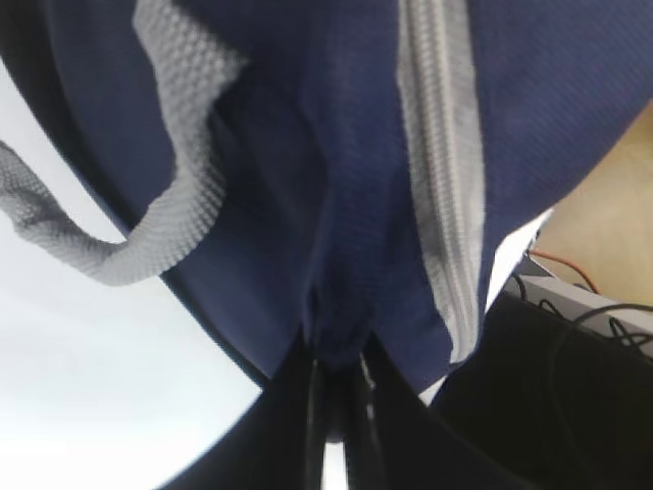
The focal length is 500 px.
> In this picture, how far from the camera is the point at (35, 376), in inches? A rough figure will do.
11 inches
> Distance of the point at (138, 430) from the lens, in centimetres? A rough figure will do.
29 centimetres
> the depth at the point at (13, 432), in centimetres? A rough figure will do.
28 centimetres
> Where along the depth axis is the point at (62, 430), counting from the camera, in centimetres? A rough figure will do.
28 centimetres
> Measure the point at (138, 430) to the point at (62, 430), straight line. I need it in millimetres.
40 millimetres
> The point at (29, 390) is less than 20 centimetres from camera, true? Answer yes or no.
no
